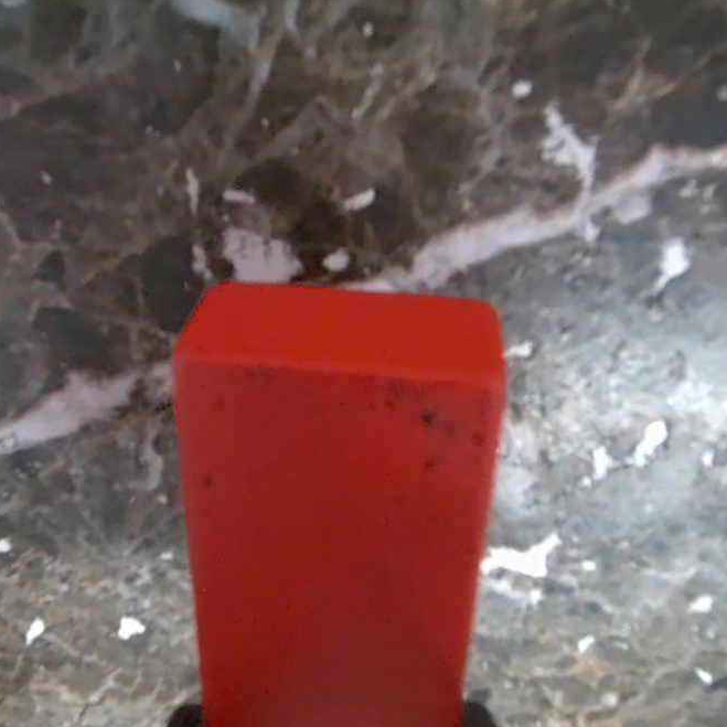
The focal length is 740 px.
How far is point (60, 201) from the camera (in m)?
0.100
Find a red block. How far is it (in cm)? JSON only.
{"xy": [338, 393], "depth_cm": 6.4}
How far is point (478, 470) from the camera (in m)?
0.065
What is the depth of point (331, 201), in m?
0.098
